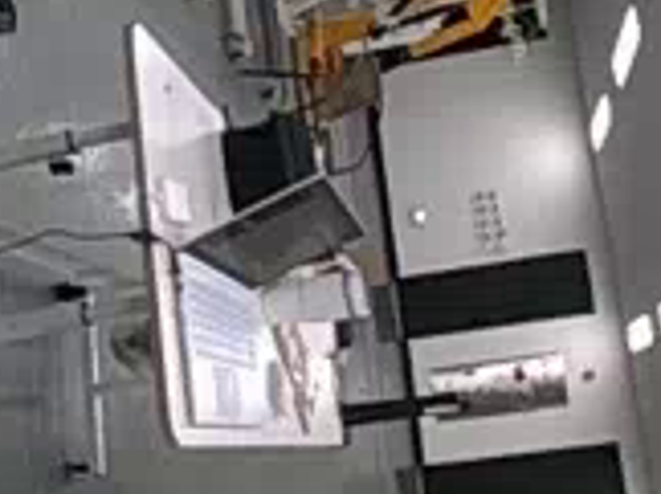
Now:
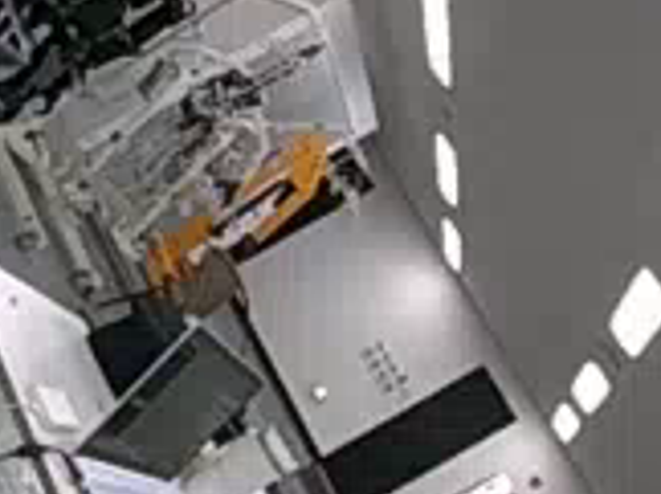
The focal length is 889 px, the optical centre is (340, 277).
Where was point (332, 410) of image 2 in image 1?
[424, 238]
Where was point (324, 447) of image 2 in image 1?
[405, 269]
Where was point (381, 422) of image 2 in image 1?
[466, 266]
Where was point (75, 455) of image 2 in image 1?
[180, 250]
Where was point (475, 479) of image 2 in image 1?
[534, 350]
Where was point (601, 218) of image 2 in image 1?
out of view
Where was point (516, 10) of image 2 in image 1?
out of view
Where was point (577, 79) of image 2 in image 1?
out of view
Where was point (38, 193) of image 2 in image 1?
out of view
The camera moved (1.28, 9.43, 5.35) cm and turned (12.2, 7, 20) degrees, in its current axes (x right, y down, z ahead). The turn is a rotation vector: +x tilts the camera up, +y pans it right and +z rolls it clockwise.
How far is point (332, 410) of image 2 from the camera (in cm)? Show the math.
Match in image 1: (424, 238)
Lens distortion: small
Corrected for the turn = (424, 238) rotated by (-12.2, -7, -20) degrees = (332, 417)
Disparity in y = 417 - 410 = 7 px, too small to triangulate
Depth: about 829.6 cm
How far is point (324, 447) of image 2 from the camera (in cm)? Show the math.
Match in image 1: (405, 269)
Lens distortion: small
Corrected for the turn = (405, 269) rotated by (-12.2, -7, -20) degrees = (325, 454)
Disparity in y = 454 - 447 = 7 px, too small to triangulate
Depth: about 826.6 cm
